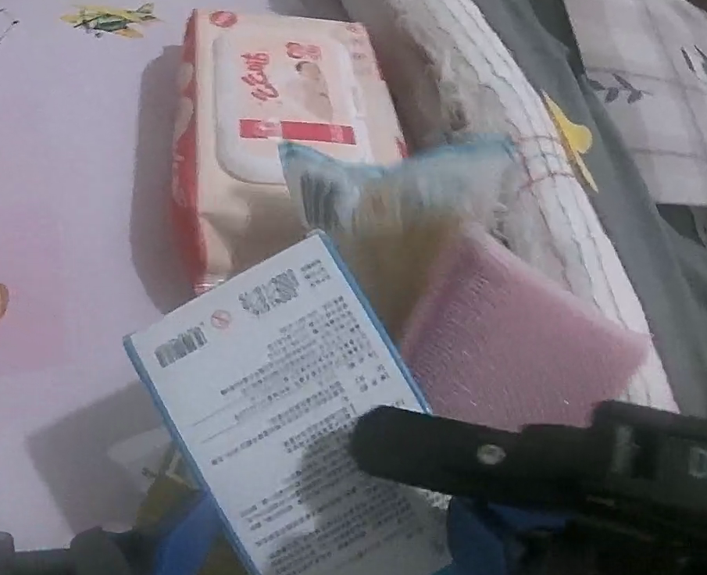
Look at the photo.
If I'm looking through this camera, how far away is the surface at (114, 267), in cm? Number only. 26.6
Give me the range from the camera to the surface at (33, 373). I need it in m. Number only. 0.228
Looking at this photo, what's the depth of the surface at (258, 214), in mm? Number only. 253
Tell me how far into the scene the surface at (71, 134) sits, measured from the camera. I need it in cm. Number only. 29.6
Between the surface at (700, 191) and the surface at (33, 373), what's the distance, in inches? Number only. 16.6
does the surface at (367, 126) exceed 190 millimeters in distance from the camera Yes.
